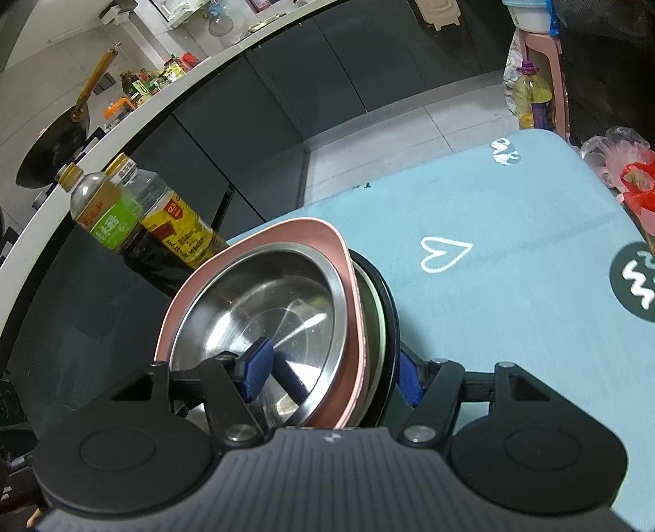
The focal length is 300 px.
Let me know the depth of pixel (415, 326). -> 23.3 centimetres, roughly.
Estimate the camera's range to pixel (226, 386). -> It's 7.7 centimetres away.
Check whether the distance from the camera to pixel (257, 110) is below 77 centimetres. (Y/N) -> N
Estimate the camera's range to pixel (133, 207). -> 27.3 centimetres from the camera.
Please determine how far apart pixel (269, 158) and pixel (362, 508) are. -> They're about 126.1 centimetres apart.
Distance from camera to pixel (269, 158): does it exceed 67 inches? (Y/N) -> N
